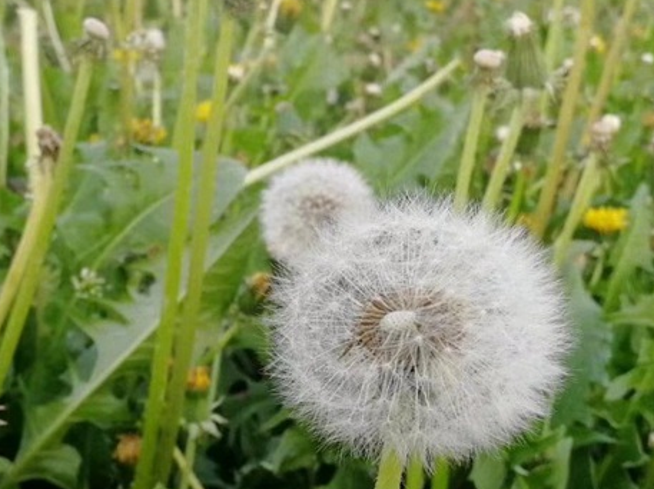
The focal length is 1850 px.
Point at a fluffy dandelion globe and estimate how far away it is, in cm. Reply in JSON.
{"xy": [421, 332], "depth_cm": 30.8}
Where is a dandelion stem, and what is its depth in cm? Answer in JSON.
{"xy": [175, 242], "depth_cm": 45.9}
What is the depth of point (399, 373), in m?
0.308
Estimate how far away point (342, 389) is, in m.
0.316
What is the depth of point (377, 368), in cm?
30.7
